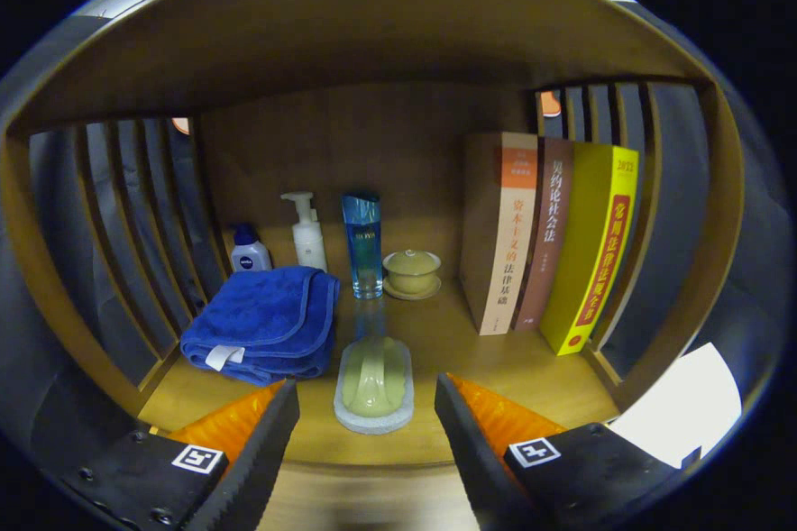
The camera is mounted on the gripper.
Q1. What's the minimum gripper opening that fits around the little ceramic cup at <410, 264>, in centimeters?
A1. Close to 6.6 centimeters.

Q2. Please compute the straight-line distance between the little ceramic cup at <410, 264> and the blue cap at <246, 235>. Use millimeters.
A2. approx 267 millimeters

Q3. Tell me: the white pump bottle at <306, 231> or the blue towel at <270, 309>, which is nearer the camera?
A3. That would be the blue towel.

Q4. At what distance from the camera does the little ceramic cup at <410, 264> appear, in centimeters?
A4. Looks like 42.2 centimeters.

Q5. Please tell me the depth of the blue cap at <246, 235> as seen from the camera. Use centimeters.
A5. Somewhere near 45.6 centimeters.

